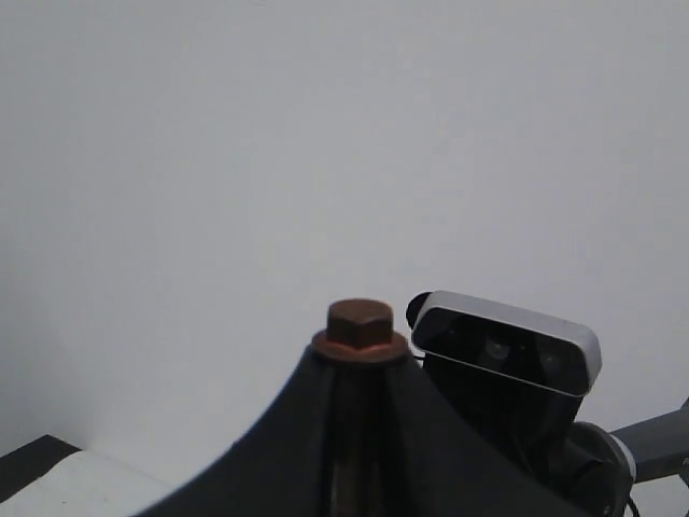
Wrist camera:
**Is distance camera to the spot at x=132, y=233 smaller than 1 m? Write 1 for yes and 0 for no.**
1

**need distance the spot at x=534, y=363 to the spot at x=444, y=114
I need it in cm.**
about 35.8 cm

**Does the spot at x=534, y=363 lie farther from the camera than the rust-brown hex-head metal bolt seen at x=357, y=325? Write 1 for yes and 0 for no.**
1

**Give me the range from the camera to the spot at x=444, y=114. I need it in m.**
about 0.526 m

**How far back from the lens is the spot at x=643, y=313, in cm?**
about 52.5 cm

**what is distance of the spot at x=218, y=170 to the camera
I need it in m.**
about 0.582 m

